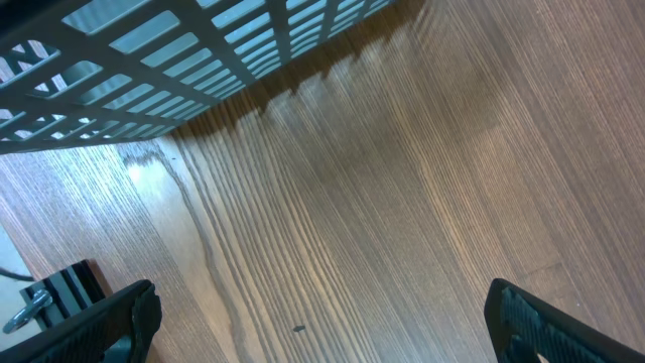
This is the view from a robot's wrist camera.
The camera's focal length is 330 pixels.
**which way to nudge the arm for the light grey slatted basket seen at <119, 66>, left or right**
Left.

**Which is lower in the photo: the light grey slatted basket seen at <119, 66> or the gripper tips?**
The gripper tips.

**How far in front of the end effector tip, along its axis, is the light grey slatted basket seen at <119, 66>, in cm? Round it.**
7 cm.

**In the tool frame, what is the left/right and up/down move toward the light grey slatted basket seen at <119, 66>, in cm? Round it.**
Left by 9 cm, up by 6 cm.

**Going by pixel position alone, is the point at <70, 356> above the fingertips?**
No.

